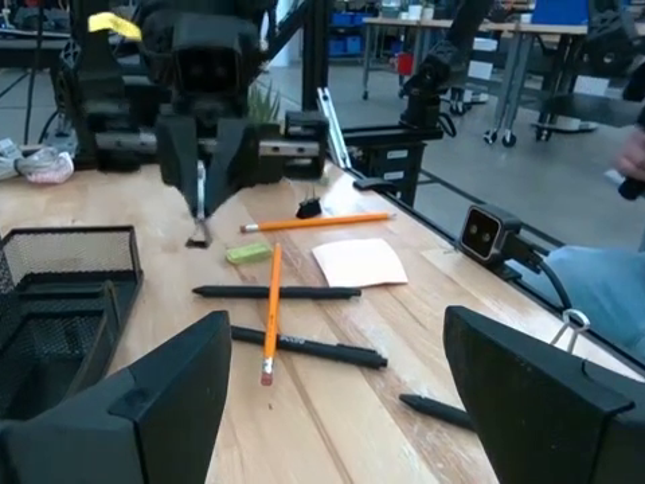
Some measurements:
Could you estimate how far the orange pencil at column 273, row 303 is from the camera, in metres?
0.345 m
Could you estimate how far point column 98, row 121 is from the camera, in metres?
0.626 m
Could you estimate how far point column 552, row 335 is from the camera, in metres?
0.355 m
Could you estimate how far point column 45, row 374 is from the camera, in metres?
0.274 m
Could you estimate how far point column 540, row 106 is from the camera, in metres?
4.228 m
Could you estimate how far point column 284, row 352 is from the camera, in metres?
0.316 m
